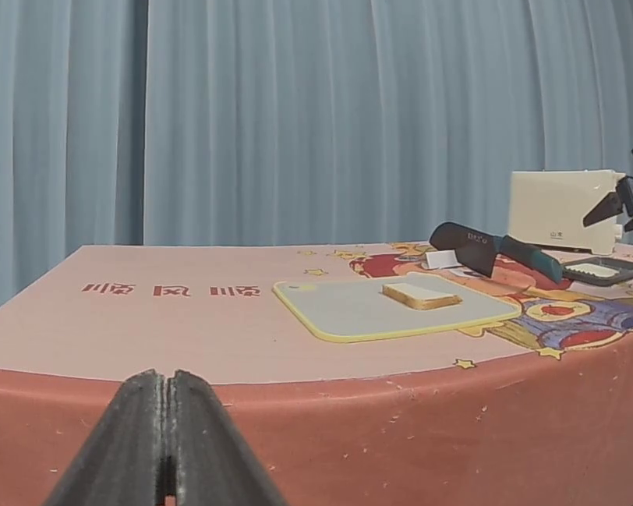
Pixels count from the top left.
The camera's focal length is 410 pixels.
At what distance from the camera does point (105, 444) appear? I need it in mm. Tell me briefly. 66mm.
Point (65, 244) is further than point (330, 426) by how much? I need it in mm. Tell me briefly. The gap is 842mm.
How much farther from the camera is point (264, 316) than point (261, 488)? I need it in mm. Tell me briefly. 389mm farther.
At what distance from the camera does point (511, 145) appear? I need it in mm. Tell me briefly. Roughly 1654mm.
How far off is point (423, 90) from whoever took this picture? I need it in mm. Tell me briefly. Looks like 1473mm.
How far off is point (65, 244) from point (423, 90)? I need it in mm. Tell me briefly. Approximately 1372mm.
Please determine how far apart point (261, 488) and point (264, 316) are. I need it in mm. Tell me briefly. roughly 393mm
